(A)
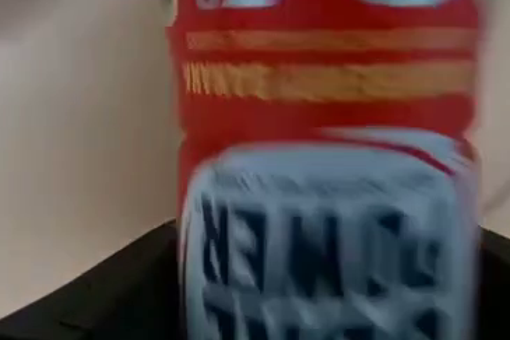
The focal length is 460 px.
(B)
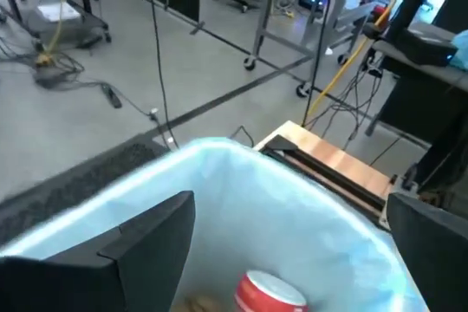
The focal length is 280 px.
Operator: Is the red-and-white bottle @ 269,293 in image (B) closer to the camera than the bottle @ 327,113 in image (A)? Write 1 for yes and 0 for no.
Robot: 0
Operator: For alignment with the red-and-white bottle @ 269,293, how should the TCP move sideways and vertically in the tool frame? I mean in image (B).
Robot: left: 11 millimetres, down: 134 millimetres
